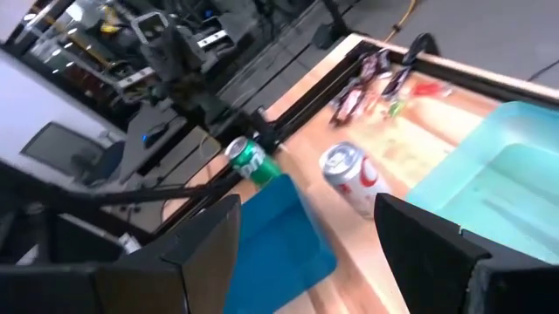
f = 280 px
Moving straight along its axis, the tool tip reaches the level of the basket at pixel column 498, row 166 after 25 cm.
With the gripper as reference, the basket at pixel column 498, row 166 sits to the right.
